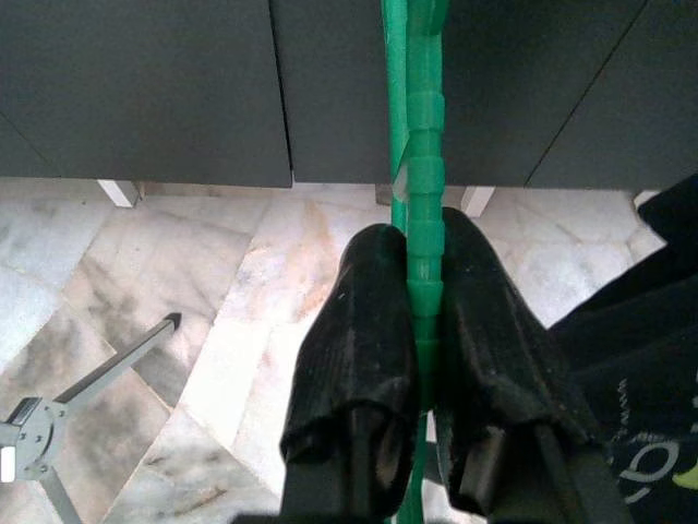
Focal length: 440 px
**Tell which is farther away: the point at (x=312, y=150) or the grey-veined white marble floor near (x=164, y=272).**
The grey-veined white marble floor near (x=164, y=272).

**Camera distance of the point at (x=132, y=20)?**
~459 mm.

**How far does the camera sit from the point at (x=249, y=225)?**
~951 mm.

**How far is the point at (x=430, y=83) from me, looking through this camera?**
~66 mm.

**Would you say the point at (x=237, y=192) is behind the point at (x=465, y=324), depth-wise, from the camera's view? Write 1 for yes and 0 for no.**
1

